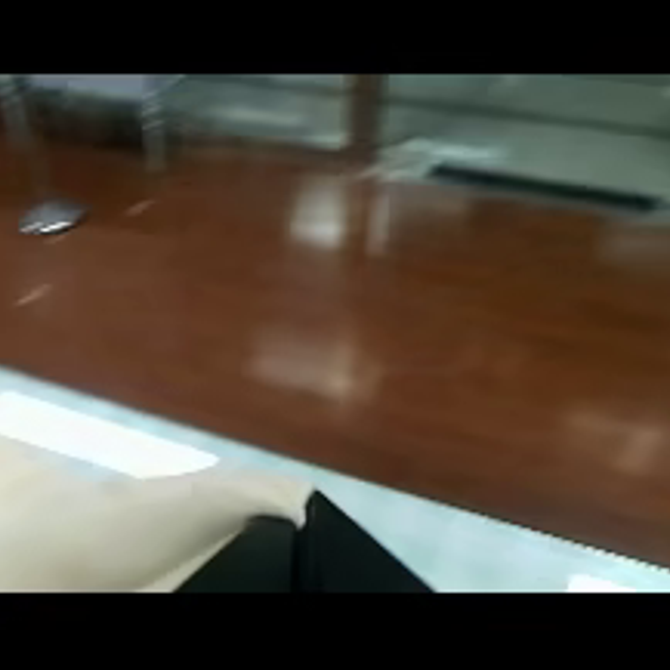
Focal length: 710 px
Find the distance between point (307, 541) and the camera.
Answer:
17 cm.
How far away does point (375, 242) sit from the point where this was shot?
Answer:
128 cm.
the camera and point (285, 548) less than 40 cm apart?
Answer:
Yes.
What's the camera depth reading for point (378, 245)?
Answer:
128 cm.
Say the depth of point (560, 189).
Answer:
142 cm.
